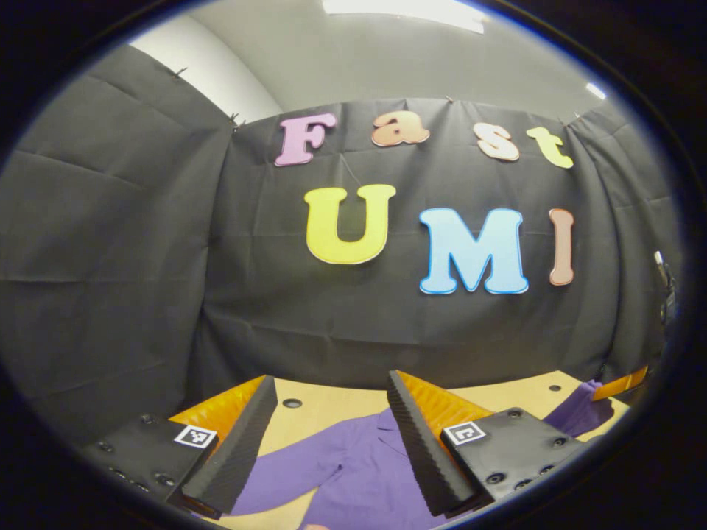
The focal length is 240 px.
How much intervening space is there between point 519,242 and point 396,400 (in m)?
0.89

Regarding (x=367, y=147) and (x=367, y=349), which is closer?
(x=367, y=349)

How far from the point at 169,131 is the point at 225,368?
4.605 ft

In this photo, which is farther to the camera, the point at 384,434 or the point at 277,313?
the point at 277,313

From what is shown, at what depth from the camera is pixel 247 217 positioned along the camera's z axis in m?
1.02

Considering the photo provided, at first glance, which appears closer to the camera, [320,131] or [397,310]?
[397,310]

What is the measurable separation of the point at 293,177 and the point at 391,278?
694mm

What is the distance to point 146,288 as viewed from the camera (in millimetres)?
675

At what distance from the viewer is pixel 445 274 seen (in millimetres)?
789

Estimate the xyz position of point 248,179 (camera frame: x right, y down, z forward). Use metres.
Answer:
(-0.541, -0.516, 1.078)

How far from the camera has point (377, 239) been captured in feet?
2.88

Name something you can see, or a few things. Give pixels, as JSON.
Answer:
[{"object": "garment", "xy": [360, 471]}, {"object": "lifted sleeve", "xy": [577, 414]}]

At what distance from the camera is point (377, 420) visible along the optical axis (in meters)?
0.52

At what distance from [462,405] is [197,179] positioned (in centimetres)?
136.8

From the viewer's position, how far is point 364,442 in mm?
419

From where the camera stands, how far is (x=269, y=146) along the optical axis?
1.10 m

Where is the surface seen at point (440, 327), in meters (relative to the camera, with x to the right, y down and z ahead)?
(0.310, 0.247, 0.761)

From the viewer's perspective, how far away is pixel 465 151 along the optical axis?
868 millimetres
